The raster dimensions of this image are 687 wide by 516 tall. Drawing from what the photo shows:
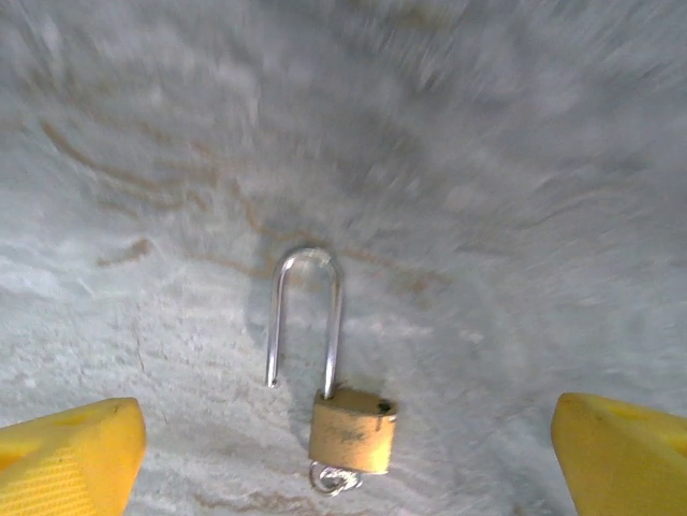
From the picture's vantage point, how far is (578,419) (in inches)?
3.35

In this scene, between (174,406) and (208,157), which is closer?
(208,157)

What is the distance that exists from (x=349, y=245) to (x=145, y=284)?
3.03 inches

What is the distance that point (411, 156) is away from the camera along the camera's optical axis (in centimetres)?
12.8

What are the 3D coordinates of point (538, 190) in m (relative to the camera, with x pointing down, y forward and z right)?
(-0.021, 0.127, 0.059)

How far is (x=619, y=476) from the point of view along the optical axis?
2.88 inches

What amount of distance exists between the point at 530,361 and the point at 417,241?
0.059 meters

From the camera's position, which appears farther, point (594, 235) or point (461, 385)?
point (461, 385)

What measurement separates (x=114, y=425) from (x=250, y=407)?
8.6 cm

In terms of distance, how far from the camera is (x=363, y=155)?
12.9 centimetres

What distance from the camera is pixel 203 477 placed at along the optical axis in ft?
0.588

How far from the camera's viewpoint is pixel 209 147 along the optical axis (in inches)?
5.28

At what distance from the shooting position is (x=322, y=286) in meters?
0.145

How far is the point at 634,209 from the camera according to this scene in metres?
0.125

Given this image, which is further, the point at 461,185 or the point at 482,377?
the point at 482,377

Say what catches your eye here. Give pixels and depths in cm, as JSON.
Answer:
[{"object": "key", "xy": [335, 479], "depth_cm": 17.1}, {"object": "padlock", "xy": [353, 428], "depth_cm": 14.7}, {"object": "long silver shackle", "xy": [307, 312], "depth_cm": 14.9}]

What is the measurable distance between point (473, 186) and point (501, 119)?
0.067ft

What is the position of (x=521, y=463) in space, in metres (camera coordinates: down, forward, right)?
(0.078, 0.158, 0.067)
